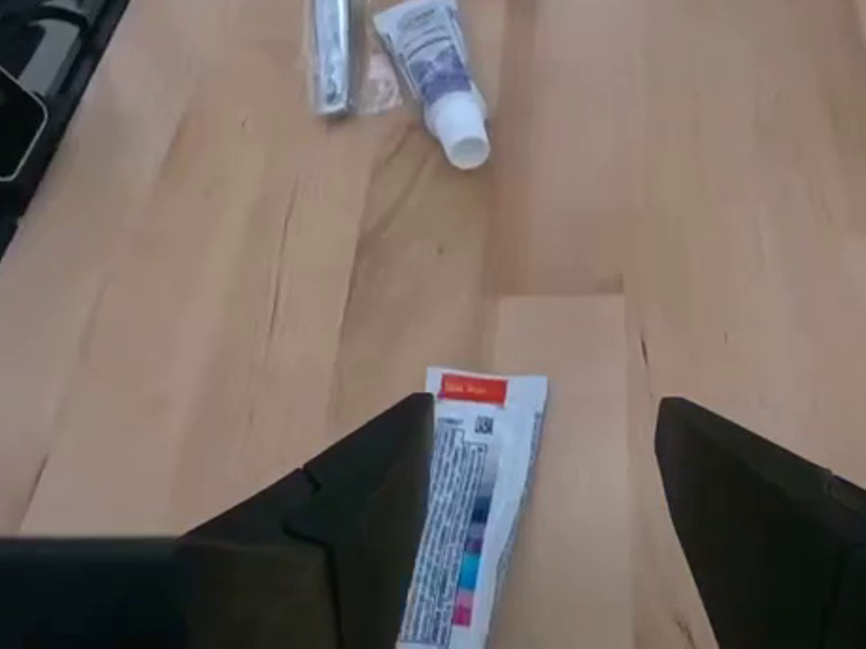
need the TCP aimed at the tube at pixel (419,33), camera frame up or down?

up

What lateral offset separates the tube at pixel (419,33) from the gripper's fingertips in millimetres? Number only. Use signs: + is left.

+43

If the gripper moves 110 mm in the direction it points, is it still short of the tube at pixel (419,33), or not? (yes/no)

yes

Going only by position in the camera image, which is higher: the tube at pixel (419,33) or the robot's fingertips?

the tube at pixel (419,33)

